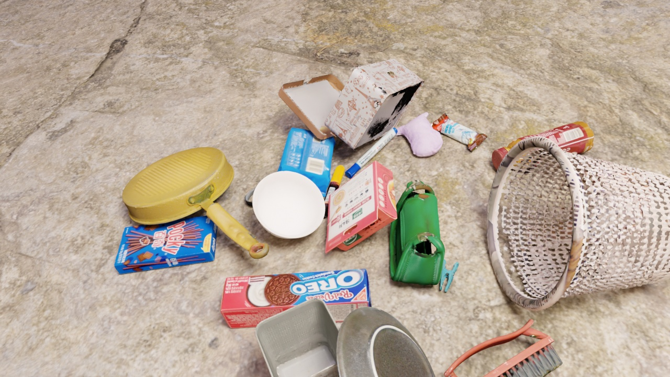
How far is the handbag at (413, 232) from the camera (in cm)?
70.4
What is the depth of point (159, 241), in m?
0.786
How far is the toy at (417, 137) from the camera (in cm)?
92.6
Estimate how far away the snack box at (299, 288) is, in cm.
68.1
